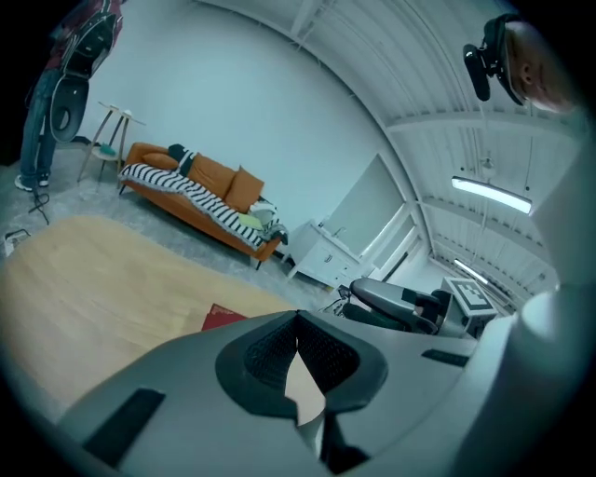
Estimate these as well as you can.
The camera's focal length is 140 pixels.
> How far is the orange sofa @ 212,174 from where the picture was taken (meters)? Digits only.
1.332
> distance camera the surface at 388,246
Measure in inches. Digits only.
128.4
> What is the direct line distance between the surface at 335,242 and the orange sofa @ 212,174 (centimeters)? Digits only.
171.3
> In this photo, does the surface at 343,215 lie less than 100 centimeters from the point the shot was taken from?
no
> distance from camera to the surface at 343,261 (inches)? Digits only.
81.6
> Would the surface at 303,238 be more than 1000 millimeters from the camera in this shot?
yes
